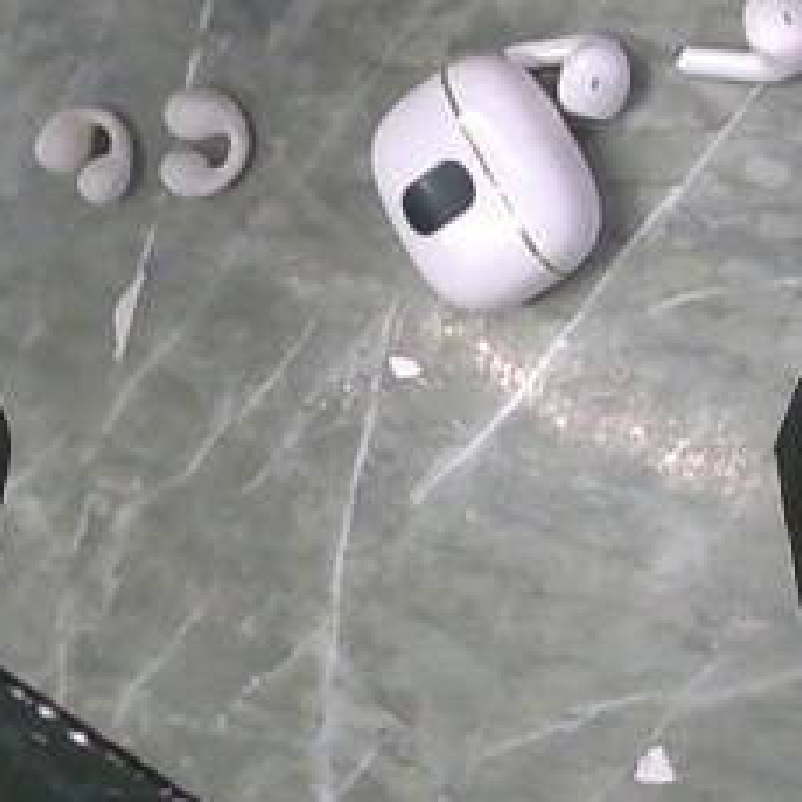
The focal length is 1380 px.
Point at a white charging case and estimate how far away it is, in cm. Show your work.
Pixel: (485, 173)
Edge pixels: (427, 83), (545, 290)
Size in the image = √((545 - 427)² + (290 - 83)²) = 238 px
Physical size ≈ 5.2 cm
Distance = focal length × physical size / size in the image = 1380 × 5.2 / 238 = 30.2 cm
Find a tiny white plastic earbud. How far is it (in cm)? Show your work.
Pixel: (85, 145)
Edge pixels: (50, 122), (131, 178)
Size in the image = √((131 - 50)² + (178 - 122)²) = 98 px
Physical size ≈ 2.7 cm
Distance = focal length × physical size / size in the image = 1380 × 2.7 / 98 = 38.0 cm
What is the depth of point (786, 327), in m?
0.290
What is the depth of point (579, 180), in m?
0.295
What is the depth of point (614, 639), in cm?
30.9
